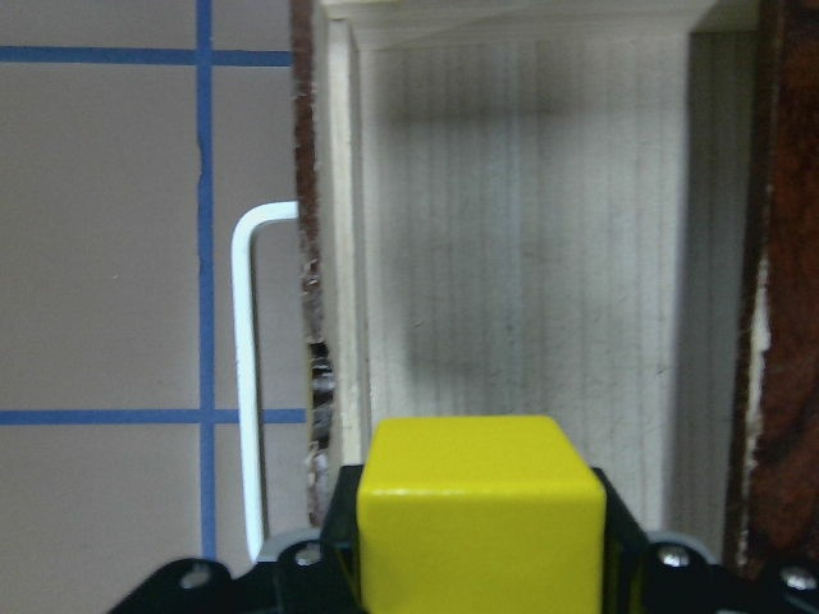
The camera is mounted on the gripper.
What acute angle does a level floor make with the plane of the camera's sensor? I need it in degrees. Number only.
5
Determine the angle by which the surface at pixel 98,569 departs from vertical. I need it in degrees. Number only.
90
